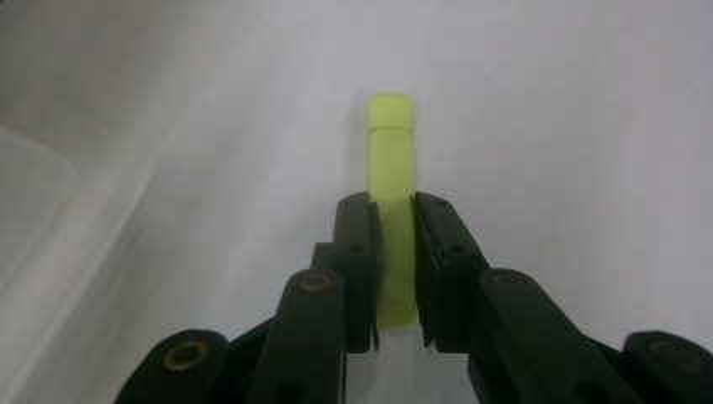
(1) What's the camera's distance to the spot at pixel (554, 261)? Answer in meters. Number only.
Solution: 0.114
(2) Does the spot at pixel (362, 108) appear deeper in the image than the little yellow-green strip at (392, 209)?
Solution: yes
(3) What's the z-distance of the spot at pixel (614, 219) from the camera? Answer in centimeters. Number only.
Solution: 11.8
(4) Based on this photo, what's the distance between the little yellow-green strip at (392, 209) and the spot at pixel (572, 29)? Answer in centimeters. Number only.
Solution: 10.3
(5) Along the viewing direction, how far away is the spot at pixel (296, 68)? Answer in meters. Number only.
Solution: 0.124
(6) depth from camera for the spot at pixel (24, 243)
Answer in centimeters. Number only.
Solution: 10.9
